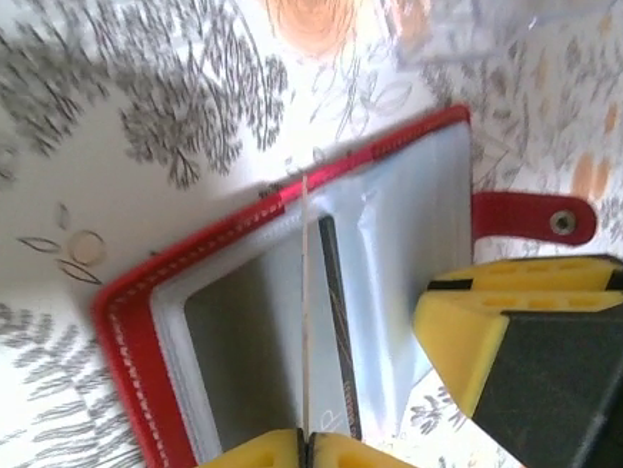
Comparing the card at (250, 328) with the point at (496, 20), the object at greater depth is the point at (496, 20).
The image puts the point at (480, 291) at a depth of 185 mm.
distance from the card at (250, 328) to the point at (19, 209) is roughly 65 mm
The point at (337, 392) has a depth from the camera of 173 mm.
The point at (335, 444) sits 83 mm from the camera.
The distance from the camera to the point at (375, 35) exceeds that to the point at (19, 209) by 69 mm.
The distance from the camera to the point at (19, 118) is 98 mm.
